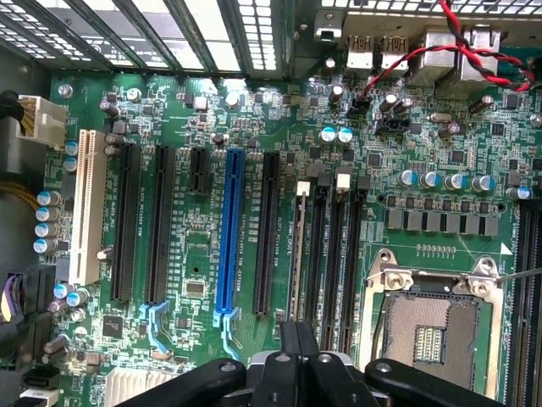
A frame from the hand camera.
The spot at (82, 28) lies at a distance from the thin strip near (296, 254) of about 15.2 cm.
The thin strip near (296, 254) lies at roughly 18.7 cm from the camera.
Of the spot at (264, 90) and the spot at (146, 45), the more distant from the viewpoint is the spot at (264, 90).
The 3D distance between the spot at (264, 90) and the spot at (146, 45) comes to 6.6 cm.
